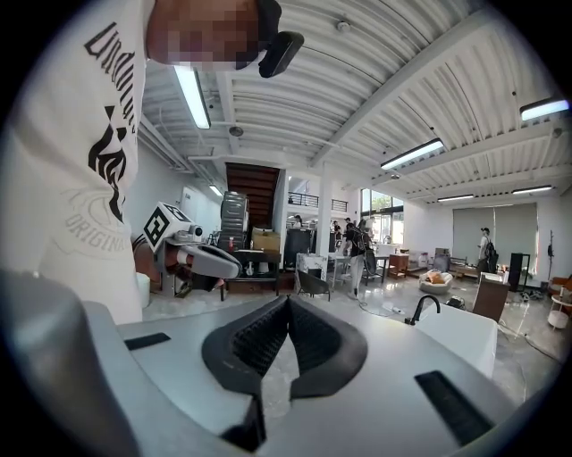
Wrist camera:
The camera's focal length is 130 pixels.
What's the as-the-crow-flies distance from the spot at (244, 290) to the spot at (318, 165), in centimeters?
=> 310.4 cm
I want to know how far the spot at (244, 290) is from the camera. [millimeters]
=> 2524 mm
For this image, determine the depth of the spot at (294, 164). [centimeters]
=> 279.3 cm
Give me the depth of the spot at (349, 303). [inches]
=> 85.8 in
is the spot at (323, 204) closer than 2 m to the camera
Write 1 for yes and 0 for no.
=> 0
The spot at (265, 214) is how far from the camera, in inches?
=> 174.8 in
